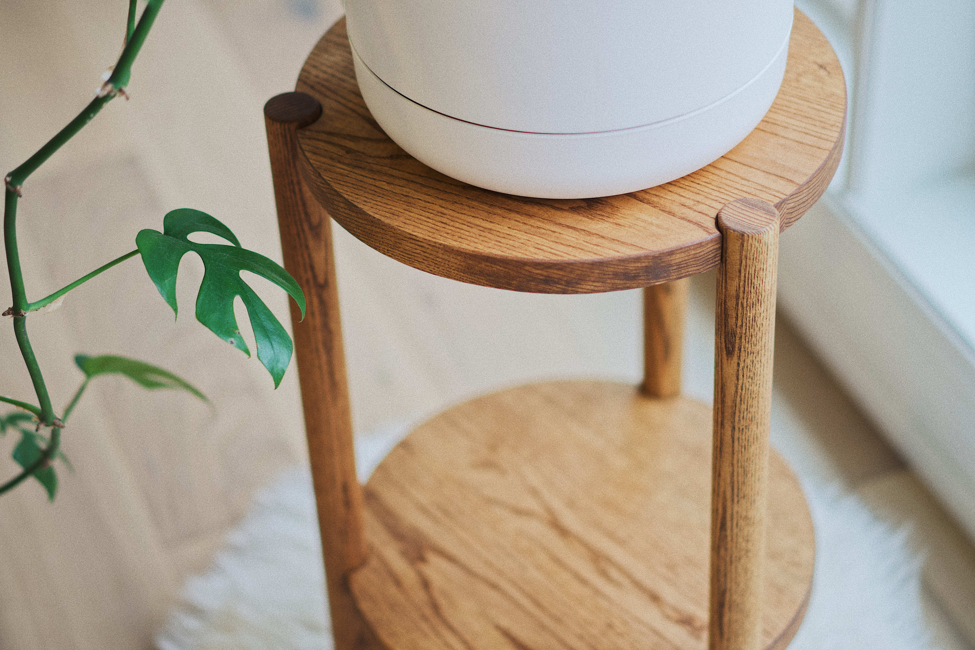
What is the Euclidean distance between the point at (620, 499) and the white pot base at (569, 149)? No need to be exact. 45 cm
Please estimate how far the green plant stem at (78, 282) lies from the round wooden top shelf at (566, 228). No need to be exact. 26 cm
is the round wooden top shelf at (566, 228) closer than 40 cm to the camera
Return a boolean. false
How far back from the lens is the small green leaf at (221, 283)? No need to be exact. 76 cm
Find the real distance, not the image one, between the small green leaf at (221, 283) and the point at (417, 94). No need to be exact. 14 cm
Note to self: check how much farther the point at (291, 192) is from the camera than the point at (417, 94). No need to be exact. 13 cm
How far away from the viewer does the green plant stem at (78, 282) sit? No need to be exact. 79 cm
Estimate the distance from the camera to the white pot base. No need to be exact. 75 cm
